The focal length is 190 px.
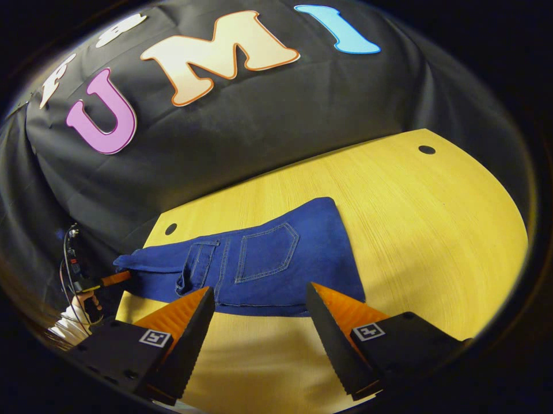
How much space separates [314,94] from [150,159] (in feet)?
1.787

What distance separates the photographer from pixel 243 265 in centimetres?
31.4

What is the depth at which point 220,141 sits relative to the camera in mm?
489

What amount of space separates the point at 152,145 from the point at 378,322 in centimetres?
64.4

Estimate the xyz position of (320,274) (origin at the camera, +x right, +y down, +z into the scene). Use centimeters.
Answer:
(6.6, 10.9, 24.6)

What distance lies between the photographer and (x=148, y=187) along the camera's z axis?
55.5 centimetres

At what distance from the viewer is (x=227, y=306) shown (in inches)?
10.36

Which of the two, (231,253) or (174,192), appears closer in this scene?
(231,253)

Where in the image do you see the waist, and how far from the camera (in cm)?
(263, 301), 24.4 cm

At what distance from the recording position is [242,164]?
557mm

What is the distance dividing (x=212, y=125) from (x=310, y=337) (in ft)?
1.897

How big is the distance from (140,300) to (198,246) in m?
0.294

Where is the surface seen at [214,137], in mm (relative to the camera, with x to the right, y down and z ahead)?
(-172, -230, 477)

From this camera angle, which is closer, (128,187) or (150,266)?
(150,266)

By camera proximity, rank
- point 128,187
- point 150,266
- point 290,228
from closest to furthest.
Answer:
1. point 290,228
2. point 150,266
3. point 128,187

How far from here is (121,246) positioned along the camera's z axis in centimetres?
67.6

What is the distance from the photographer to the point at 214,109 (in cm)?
41.6

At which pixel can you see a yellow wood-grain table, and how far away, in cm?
[407,230], 27.7 cm

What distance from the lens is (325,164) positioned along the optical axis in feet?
1.771
